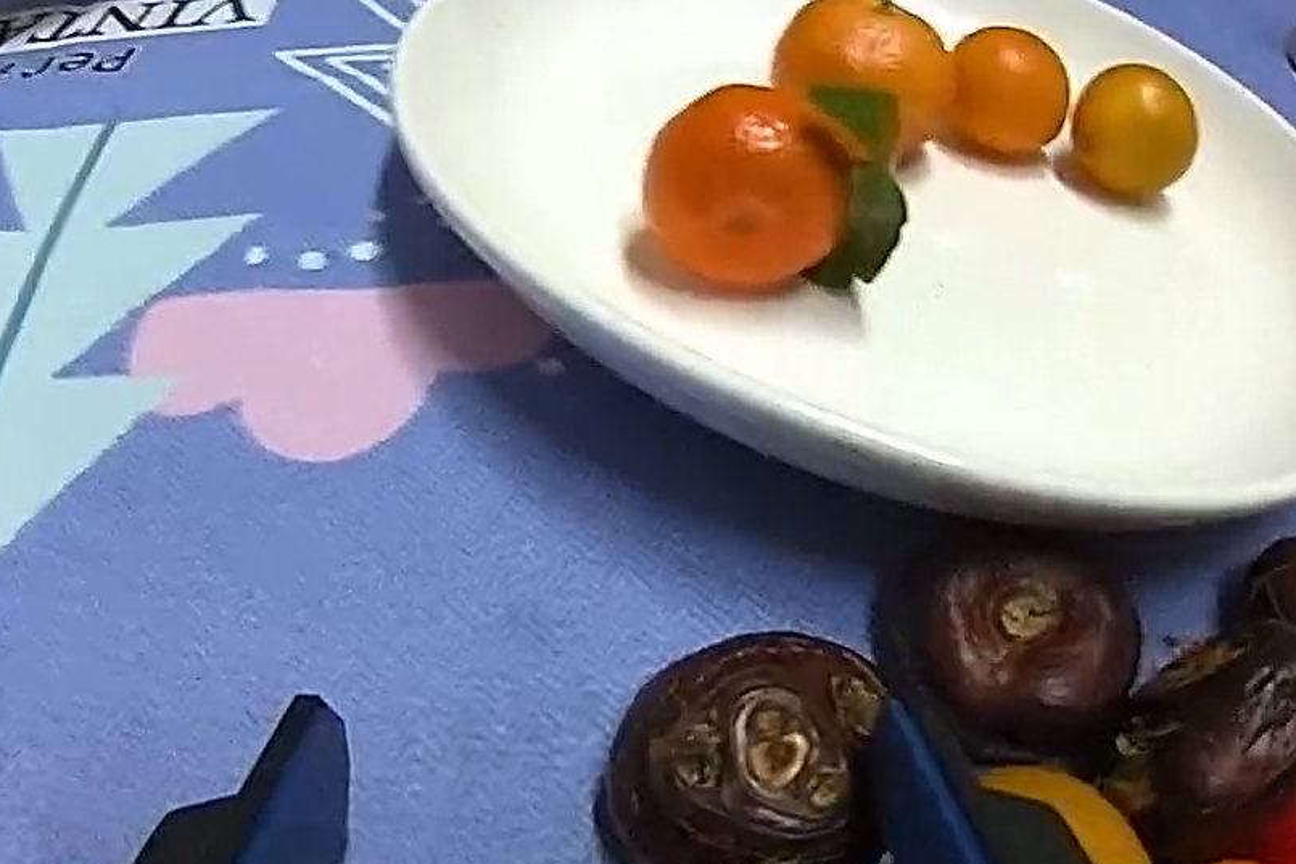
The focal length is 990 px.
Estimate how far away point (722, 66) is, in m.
0.268
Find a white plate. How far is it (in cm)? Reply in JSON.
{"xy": [1052, 348], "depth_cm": 20.0}
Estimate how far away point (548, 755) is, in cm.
14.0
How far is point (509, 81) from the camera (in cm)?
23.1
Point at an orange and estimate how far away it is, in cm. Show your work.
Location: (749, 189)
Edges: (644, 187), (846, 187)
Size in pixels = 846 - 644 = 202 px
Physical size ≈ 3.8 cm
Distance = focal length * physical size / size in pixels = 990 * 3.8 / 202 = 18.6 cm
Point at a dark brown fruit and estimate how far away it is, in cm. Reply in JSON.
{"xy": [739, 805], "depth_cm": 11.7}
